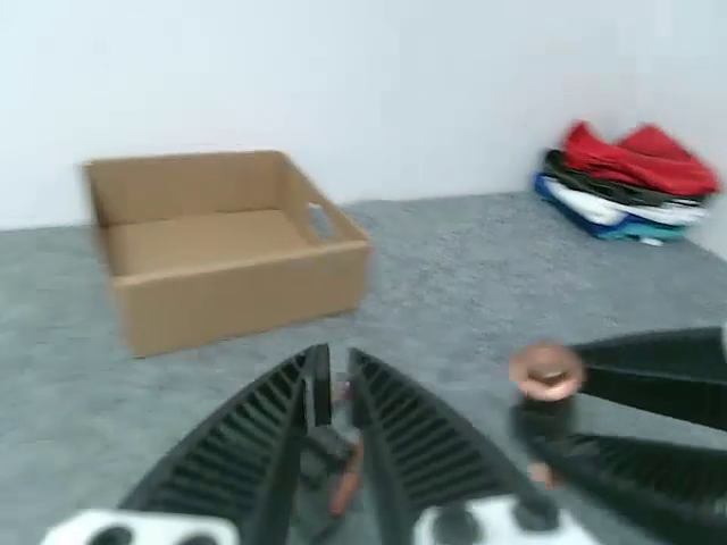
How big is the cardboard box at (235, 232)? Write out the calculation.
Physical span ≈ 20.5 cm
Edges: (105, 262), (338, 210)
Span in the image = √((338 - 105)² + (262 - 210)²) = 239 px
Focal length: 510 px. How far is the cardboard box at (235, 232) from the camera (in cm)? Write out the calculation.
Distance from the camera = focal length · physical span / span in the image = 510 · 20.5 / 239 = 43.7 cm
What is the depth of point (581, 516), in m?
0.32
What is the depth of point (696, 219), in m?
0.67
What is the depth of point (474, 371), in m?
0.41
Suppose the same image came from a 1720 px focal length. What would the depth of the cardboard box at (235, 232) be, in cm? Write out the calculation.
Distance from the camera = focal length · physical span / span in the image = 1720 · 20.5 / 239 = 147.5 cm
